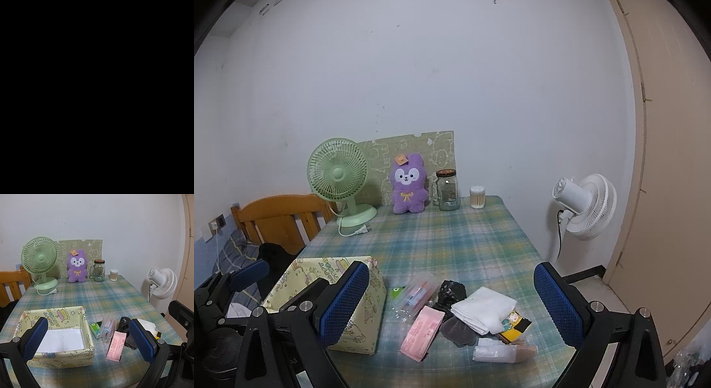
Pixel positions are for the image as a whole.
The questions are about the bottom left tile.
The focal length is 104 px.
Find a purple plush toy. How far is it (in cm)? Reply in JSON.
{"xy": [77, 268], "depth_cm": 67.2}
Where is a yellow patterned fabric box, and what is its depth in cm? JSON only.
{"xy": [60, 331], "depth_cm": 32.7}
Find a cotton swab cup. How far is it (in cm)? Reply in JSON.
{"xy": [114, 275], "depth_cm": 71.1}
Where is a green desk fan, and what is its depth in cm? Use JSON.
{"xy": [40, 262], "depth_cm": 50.2}
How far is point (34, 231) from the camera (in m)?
0.59
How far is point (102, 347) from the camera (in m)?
0.28
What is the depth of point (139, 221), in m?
0.65
